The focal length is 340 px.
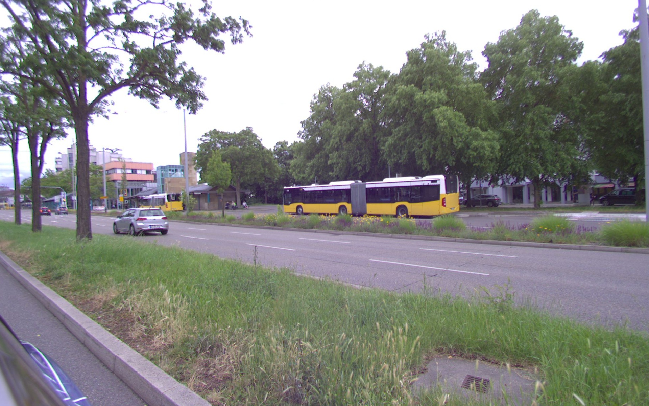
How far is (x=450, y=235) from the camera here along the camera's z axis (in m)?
14.0

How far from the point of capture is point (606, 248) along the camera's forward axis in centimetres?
1032

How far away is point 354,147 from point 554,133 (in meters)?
15.9

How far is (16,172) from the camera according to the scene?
23.4m

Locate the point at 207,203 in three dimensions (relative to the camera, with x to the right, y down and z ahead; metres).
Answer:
(-18.09, 0.22, 54.43)

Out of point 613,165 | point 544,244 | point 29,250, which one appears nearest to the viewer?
point 29,250

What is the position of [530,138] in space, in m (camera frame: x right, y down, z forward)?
(15.93, -4.67, 25.43)

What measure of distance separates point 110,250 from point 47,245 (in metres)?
3.40

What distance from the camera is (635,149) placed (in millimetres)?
25278

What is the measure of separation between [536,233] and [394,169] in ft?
68.7

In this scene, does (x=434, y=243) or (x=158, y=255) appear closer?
(x=158, y=255)

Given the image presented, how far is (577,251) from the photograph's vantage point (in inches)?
405

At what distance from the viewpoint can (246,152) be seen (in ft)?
158

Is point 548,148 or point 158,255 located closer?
point 158,255

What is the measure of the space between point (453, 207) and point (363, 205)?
7211 mm

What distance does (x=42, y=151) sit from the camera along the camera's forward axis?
17681 millimetres

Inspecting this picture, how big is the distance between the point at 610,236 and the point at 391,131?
2377cm

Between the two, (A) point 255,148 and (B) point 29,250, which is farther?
(A) point 255,148

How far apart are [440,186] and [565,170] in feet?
40.7

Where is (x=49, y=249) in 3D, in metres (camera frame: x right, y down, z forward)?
(-7.71, 1.32, 9.62)

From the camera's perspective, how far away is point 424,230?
16.3 meters

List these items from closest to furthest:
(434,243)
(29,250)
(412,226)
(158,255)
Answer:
(158,255) → (29,250) → (434,243) → (412,226)

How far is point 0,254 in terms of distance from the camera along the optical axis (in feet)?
33.7
